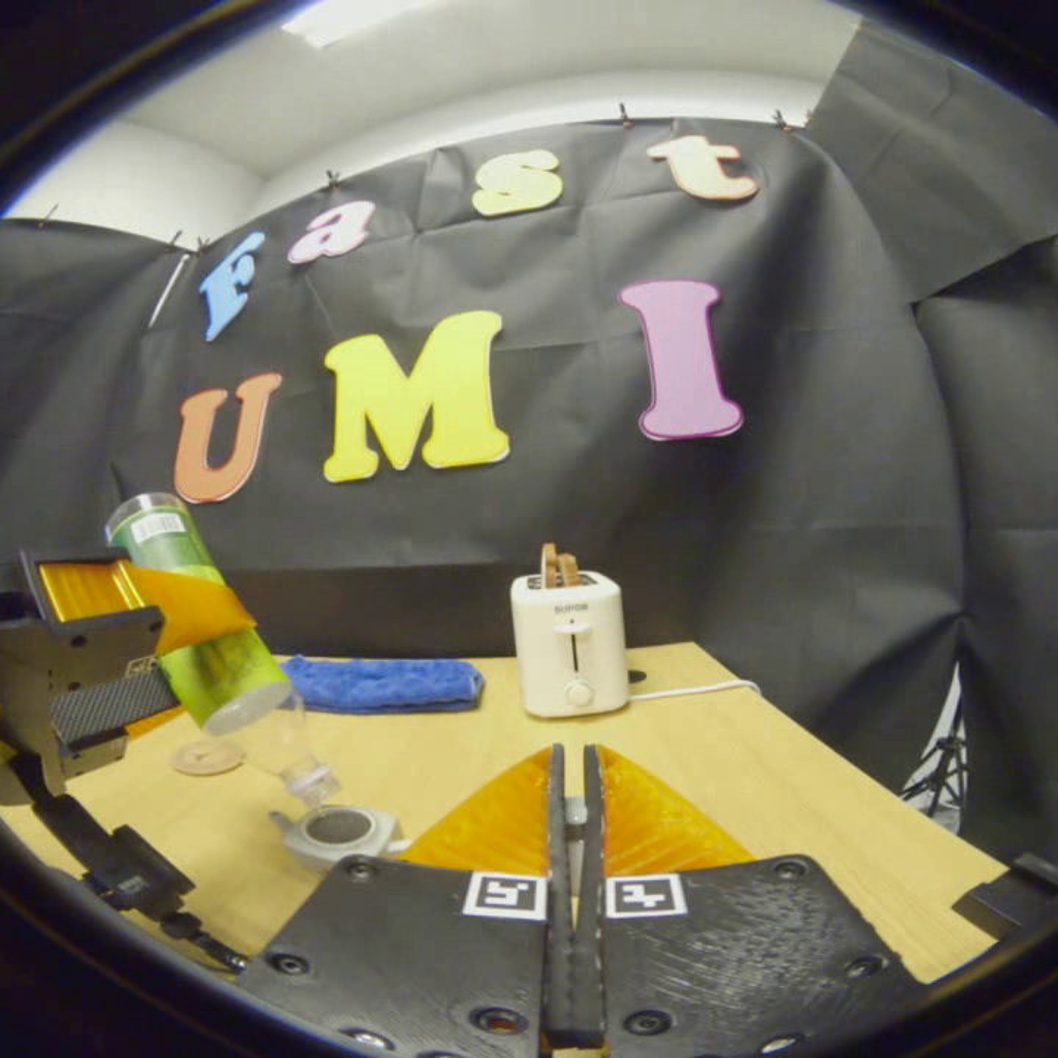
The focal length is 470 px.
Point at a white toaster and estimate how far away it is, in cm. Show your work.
Position in the image: (569, 647)
Opposite edges: (515, 648), (624, 639)
Span in the image = √((624 − 515)² + (648 − 639)²) = 109 px
Actual span ≈ 12.3 cm
Depth = focal length × actual span ÷ span in the image = 470 × 12.3 ÷ 109 = 53.0 cm
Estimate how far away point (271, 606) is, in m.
0.74
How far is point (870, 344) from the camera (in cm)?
60.9
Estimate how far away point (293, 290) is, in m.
0.81
